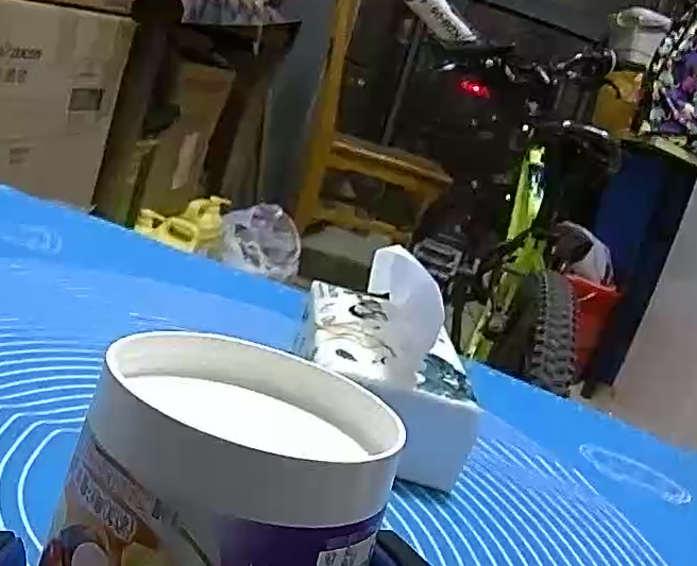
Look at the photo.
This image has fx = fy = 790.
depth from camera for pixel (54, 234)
Depth: 0.58m.

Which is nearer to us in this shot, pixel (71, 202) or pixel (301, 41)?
The closer one is pixel (71, 202).

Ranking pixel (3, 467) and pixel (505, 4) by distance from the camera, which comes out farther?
Pixel (505, 4) lies farther out.

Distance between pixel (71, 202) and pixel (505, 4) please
Looks like 2.23m.

